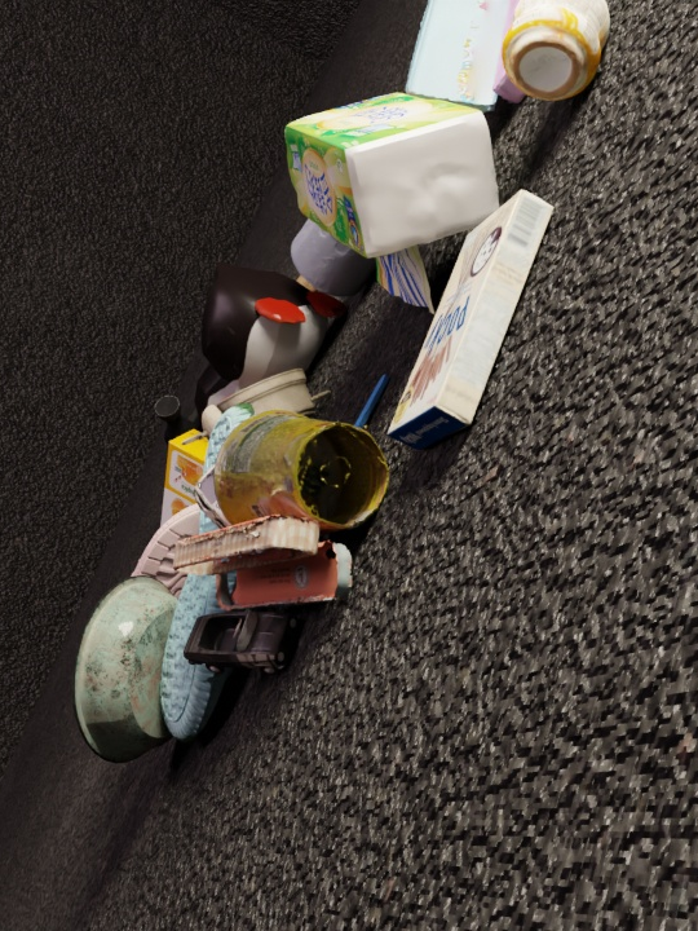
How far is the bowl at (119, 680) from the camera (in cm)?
99.7
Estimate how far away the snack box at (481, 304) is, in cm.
71.5
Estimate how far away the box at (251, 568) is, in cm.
80.4
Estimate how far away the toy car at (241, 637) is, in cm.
83.1
